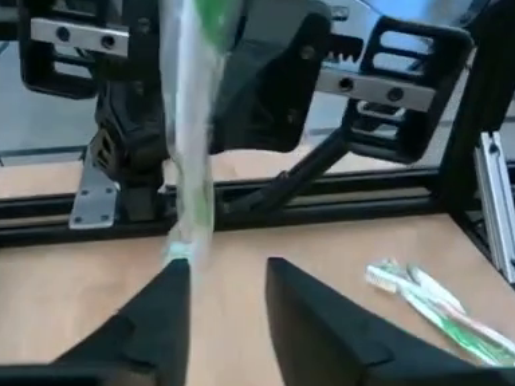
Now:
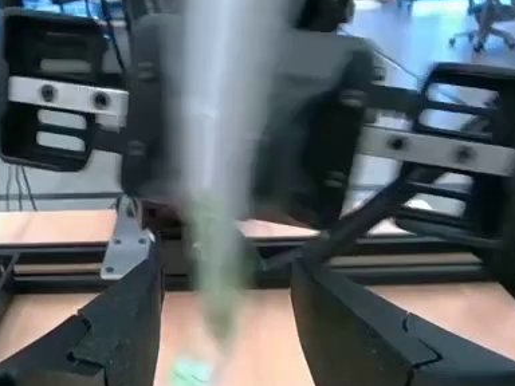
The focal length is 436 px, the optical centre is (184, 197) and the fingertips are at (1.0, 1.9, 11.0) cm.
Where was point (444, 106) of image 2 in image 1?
[388, 50]
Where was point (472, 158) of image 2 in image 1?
[400, 97]
